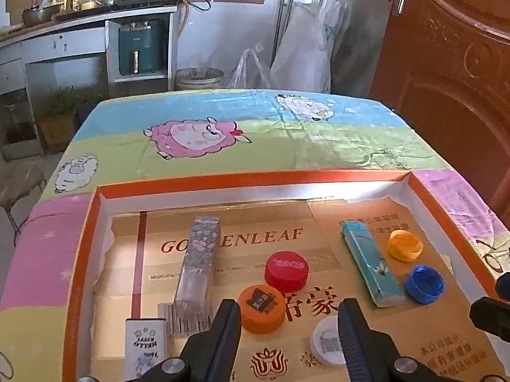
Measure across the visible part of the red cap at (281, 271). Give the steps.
Real size ≈ 2.9 cm
Edges: (264, 270), (307, 274)
Size in the image = √((307 - 264)² + (274 - 270)²) = 43 px
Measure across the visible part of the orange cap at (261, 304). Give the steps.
Real size ≈ 3.1 cm
Edges: (259, 284), (266, 333)
Size in the image = √((266 - 259)² + (333 - 284)²) = 49 px
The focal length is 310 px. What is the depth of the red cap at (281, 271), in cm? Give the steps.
Depth = focal length · real size / size in the image = 310 · 2.9 / 43 = 20.9 cm
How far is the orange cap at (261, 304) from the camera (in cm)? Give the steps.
Depth = focal length · real size / size in the image = 310 · 3.1 / 49 = 19.6 cm
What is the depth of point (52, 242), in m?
0.20
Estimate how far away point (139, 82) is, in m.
1.32
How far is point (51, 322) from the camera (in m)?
0.15
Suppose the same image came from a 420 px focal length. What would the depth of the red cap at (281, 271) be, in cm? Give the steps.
Depth = focal length · real size / size in the image = 420 · 2.9 / 43 = 28.3 cm
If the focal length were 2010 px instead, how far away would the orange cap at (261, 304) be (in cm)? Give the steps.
Depth = focal length · real size / size in the image = 2010 · 3.1 / 49 = 127.2 cm
